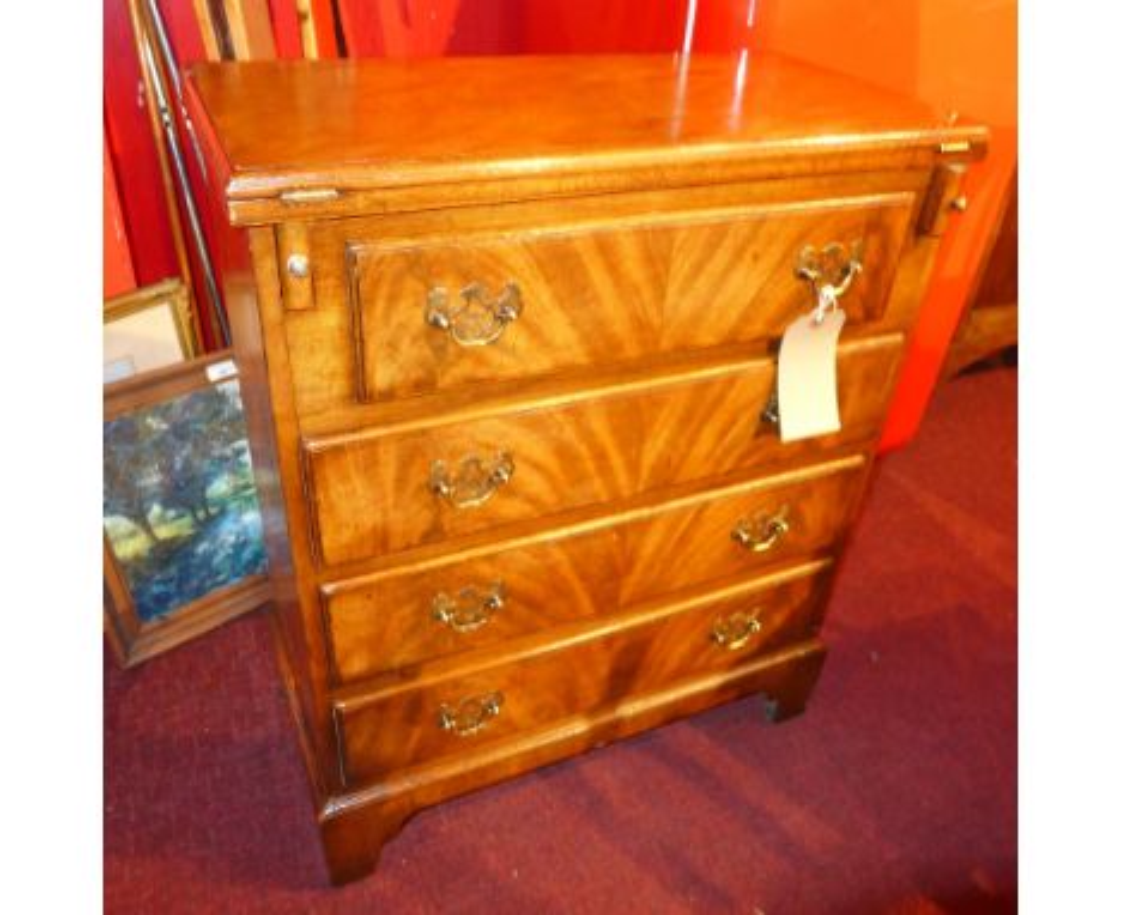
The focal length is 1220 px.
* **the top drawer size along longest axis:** 48.4 cm.
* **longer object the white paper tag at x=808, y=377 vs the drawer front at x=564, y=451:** The drawer front.
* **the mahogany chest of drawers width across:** 59.0 cm.
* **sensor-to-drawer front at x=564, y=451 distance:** 105.4 cm.
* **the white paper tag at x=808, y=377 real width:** 5.0 cm.
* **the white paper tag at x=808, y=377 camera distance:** 110.0 cm.
